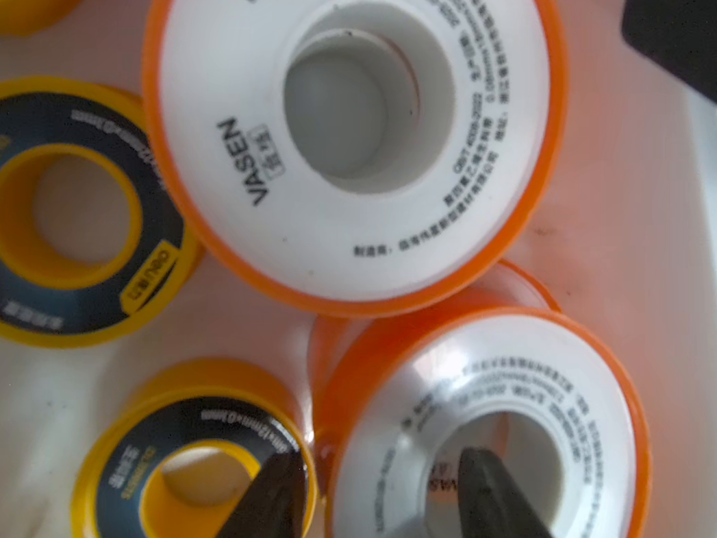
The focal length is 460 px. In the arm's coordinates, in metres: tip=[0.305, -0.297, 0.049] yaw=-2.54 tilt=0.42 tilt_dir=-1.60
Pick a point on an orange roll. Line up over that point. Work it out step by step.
Orange roll: at (564, 377)
Spot straight below the gripper: (394, 475)
Offset right in the image ≈ 0.032 m
Offset up in the image ≈ 0.020 m
Image right, in the arm's axes = (cos(yaw), sin(yaw)) = (cos(-2.54), sin(-2.54)) = (-0.824, -0.566)
Image up, in the arm's axes = (-sin(yaw), cos(yaw)) = (0.566, -0.824)
Move = offset right × image right + offset up × image up = 0.032 × (-0.824, -0.566) + 0.020 × (0.566, -0.824) = (-0.015, -0.035) m
Goal = tip + move = (0.305, -0.297) + (-0.015, -0.035) = (0.290, -0.332) m
Distance to move = √((-0.015)² + (-0.035)²) = 0.038 m
Lined up already (within 0.02 m)? 0.038 ≥ 0.02, so no
